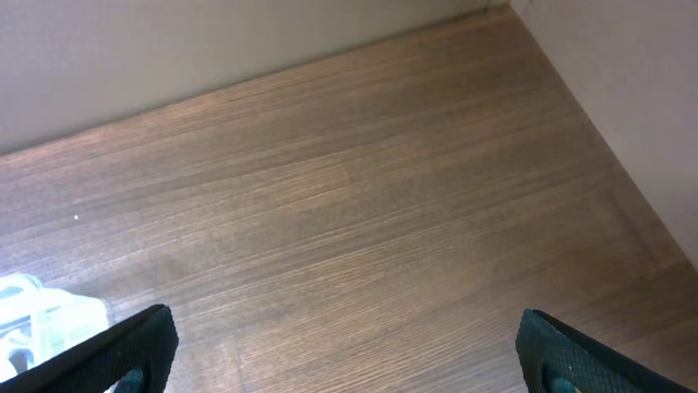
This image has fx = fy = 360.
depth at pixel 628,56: 38.4 centimeters
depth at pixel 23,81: 34.3 centimeters
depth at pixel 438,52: 47.7 centimeters
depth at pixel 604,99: 42.4 centimeters
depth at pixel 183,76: 41.5 centimeters
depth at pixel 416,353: 35.0 centimeters
